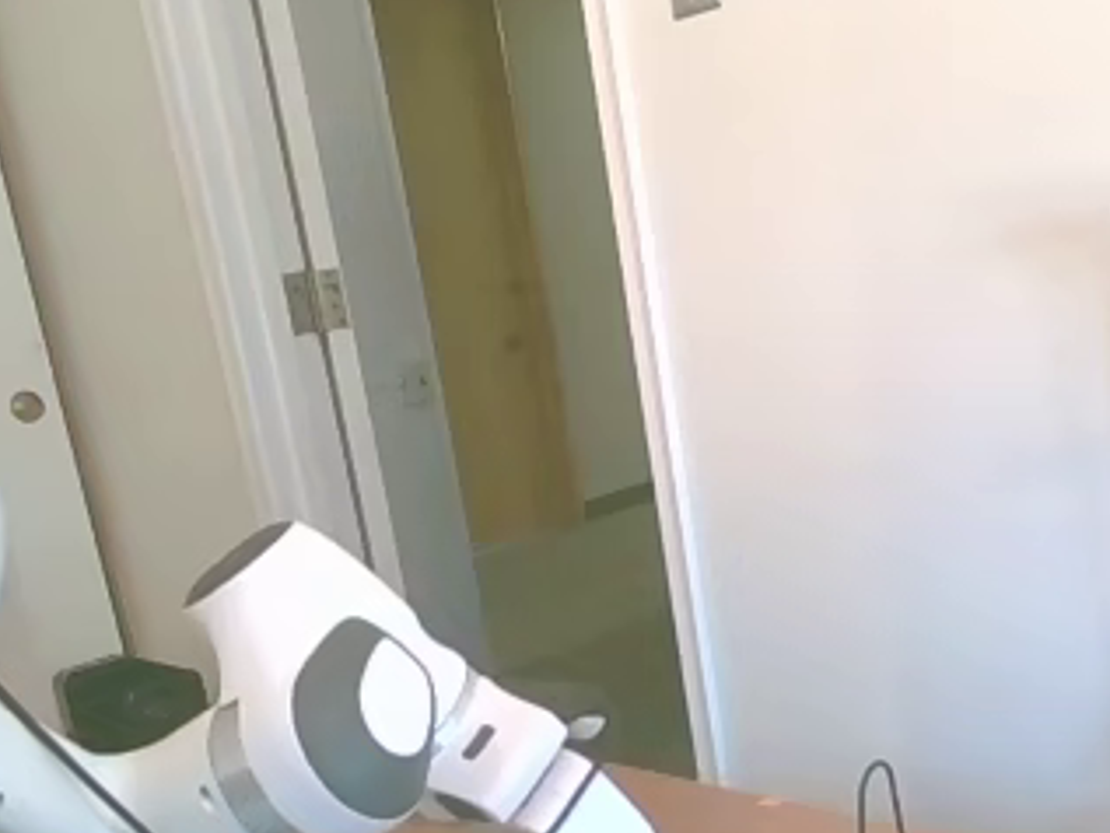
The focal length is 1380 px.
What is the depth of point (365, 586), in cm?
71.2
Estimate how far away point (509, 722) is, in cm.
73.4
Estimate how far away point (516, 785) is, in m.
0.711
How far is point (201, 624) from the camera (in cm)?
67.9
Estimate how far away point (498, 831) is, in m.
0.793
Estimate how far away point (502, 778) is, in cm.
71.0
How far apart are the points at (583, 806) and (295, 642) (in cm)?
17.2
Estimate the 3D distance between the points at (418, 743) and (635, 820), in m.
0.141
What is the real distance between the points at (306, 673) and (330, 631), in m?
0.037
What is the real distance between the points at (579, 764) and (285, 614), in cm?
17.1
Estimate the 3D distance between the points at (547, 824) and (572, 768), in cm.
3.3
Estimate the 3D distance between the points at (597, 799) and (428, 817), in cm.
9.7
